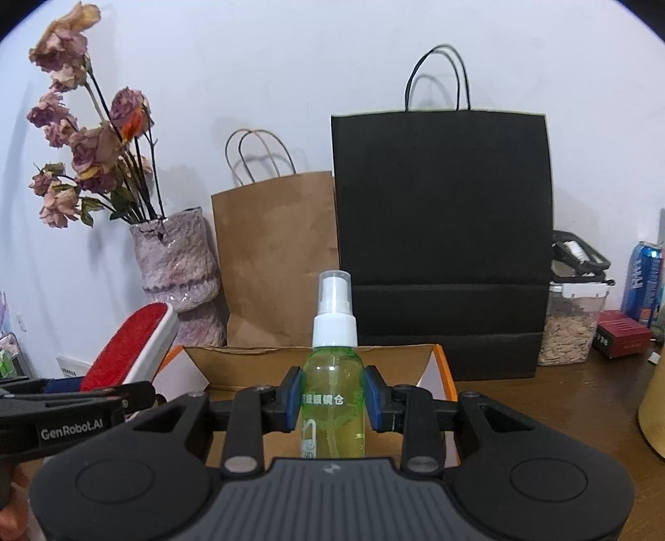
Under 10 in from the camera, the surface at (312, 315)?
nope
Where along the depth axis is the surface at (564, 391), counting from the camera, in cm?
30.1
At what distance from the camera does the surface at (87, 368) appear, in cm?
77.7
